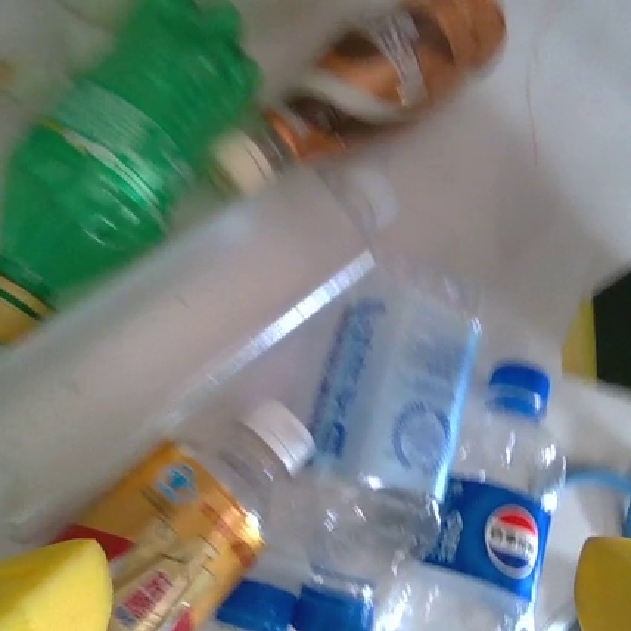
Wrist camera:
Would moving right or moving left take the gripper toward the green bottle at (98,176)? left
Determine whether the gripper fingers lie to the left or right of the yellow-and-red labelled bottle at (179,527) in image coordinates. right
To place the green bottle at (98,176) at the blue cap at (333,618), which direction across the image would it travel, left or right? right
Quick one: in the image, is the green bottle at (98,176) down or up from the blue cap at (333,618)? up
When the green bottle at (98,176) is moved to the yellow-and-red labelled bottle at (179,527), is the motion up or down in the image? down
